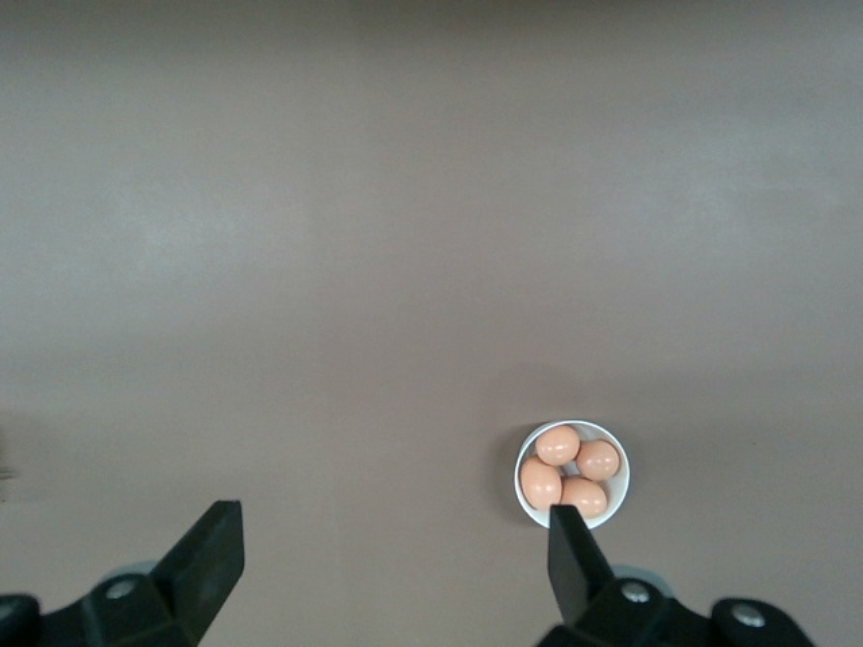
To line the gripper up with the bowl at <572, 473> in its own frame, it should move 0.160 m to the right and 0.142 m down.
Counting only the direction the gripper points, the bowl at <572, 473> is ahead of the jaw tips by 0.374 m.
